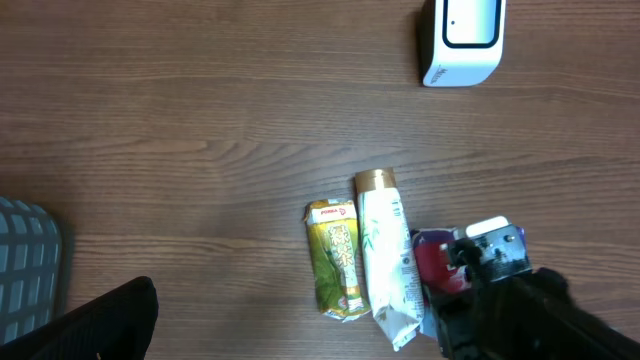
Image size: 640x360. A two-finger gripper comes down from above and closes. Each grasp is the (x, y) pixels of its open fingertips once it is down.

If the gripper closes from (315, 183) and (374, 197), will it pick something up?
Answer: No

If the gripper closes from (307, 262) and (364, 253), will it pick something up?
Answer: Yes

